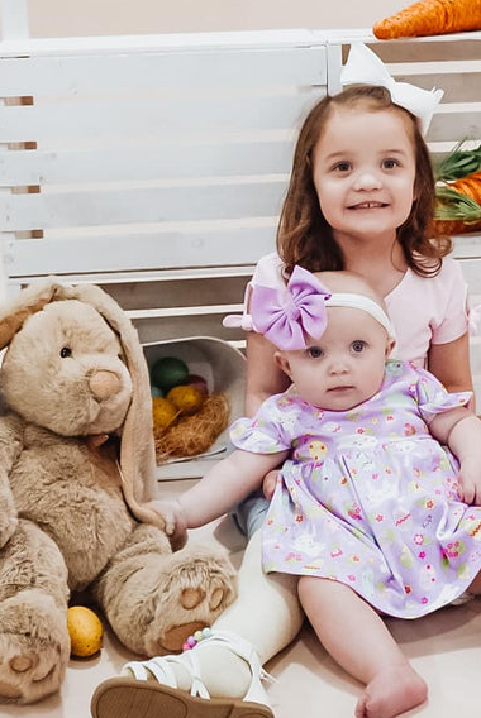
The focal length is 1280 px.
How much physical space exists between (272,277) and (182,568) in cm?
54

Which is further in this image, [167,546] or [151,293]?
[151,293]

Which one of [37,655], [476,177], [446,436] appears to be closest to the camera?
[37,655]

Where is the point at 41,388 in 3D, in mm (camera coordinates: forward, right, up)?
(1911, -293, -43)

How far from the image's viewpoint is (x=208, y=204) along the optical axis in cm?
235

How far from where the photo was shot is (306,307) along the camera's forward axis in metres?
1.89

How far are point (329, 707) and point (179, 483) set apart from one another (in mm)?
800

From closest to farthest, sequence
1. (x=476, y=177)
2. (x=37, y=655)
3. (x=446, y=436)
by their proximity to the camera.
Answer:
(x=37, y=655) → (x=446, y=436) → (x=476, y=177)

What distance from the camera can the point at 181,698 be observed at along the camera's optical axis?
1.53 metres

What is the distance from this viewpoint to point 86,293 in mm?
2021

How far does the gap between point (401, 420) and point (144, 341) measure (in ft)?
2.32

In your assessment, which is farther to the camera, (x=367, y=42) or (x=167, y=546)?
(x=367, y=42)

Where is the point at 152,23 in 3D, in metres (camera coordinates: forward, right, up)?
(3.41, -0.24, 0.90)

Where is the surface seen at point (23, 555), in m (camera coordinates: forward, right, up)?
(1.83, -0.30, -0.27)

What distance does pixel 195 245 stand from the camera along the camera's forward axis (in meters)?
2.36

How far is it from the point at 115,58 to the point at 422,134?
1.86ft

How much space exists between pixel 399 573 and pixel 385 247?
1.88 ft

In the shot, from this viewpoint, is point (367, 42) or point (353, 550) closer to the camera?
point (353, 550)

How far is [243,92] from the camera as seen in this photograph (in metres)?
2.78

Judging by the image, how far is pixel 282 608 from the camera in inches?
71.1

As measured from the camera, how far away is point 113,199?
2.34 metres

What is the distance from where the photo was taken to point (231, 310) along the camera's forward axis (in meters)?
2.59

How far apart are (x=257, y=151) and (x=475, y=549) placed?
883mm
